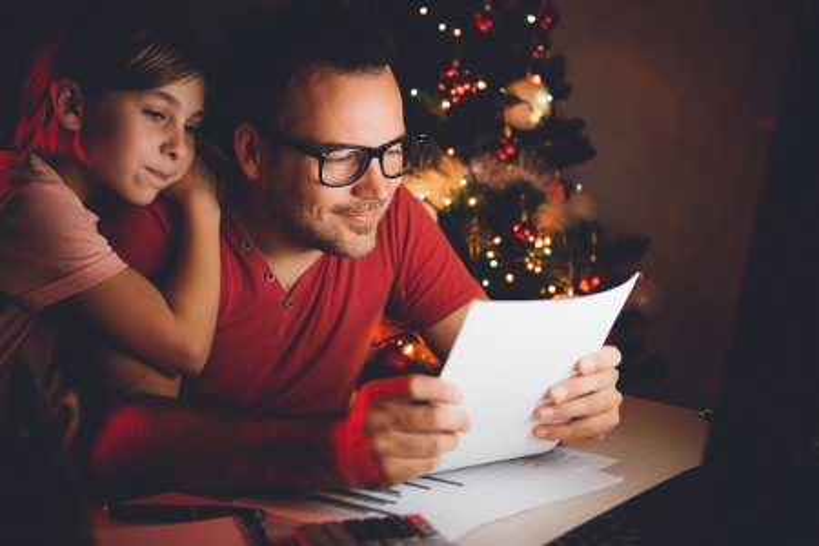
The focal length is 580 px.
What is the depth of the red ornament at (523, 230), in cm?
208.7
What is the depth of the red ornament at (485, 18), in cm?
208.8
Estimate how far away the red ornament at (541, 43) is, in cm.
224.7
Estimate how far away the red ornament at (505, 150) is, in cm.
210.5
